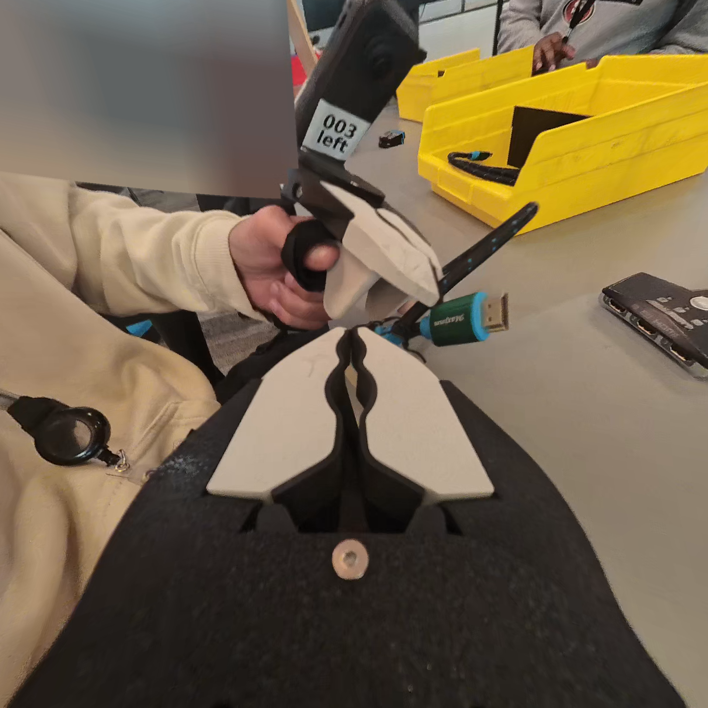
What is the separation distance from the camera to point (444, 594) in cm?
4.5

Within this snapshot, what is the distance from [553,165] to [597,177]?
74 mm

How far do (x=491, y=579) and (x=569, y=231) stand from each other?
1.301 ft

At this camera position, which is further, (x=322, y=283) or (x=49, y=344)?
(x=49, y=344)

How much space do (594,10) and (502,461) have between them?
4.381ft

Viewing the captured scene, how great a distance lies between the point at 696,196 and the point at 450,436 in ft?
1.59

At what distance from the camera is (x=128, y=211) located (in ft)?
0.94

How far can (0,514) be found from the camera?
14.7 cm

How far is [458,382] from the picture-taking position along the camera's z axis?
22.5 cm

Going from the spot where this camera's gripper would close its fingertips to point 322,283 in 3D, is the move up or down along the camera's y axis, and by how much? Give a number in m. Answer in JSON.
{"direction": "up", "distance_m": 0.033}

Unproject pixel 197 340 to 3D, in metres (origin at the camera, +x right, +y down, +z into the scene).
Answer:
(-0.222, -0.020, 0.423)

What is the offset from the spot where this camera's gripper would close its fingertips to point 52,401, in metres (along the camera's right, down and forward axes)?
(-0.170, 0.037, 0.025)

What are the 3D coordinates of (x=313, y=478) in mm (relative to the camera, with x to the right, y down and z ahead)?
(-9, 28, 67)

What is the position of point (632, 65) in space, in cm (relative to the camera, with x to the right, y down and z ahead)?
(36.9, -38.2, 39.3)

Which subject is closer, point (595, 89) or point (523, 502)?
point (523, 502)

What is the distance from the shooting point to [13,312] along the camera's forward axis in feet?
0.65

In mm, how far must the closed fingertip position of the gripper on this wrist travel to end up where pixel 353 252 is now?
40

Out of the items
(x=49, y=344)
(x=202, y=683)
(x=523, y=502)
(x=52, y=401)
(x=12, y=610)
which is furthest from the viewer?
(x=49, y=344)

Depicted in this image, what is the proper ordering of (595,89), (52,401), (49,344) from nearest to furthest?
(52,401) < (49,344) < (595,89)

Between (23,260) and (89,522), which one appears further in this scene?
(23,260)

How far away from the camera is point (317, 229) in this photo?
0.531 ft

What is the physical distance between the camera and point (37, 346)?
20.4 centimetres

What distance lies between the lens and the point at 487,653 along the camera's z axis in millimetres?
40

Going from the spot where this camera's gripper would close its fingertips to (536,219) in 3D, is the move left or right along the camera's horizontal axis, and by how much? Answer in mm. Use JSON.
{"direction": "right", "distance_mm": 204}

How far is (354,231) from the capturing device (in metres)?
0.14

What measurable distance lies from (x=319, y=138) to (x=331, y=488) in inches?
8.66

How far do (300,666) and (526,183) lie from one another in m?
0.37
